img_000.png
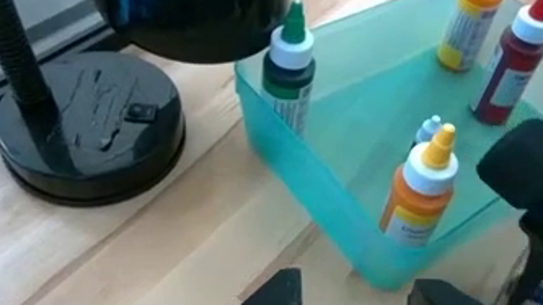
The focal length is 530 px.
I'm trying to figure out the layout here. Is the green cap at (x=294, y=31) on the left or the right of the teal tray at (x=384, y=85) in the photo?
Left.
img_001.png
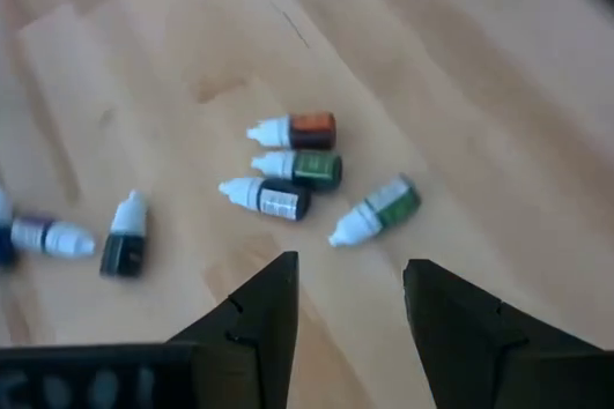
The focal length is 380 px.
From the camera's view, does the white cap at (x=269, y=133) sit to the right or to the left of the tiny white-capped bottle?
Left.
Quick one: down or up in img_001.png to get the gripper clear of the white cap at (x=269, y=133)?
Down.
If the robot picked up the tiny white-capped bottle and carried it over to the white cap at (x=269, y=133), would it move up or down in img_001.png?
Up.
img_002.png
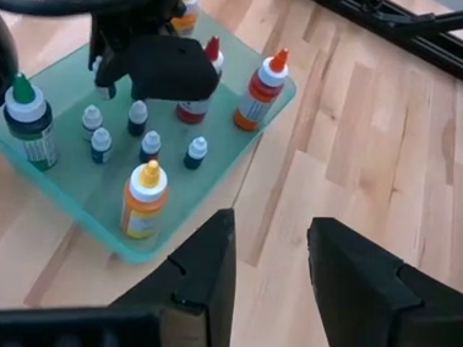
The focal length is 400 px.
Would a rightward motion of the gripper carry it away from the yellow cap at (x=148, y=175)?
Yes.
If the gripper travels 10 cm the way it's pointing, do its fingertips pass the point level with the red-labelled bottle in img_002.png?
No.
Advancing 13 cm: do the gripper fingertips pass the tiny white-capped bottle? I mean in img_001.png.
Yes.
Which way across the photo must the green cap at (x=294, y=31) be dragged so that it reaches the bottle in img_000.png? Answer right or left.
Right.
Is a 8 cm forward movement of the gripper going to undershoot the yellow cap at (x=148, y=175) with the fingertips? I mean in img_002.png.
Yes.
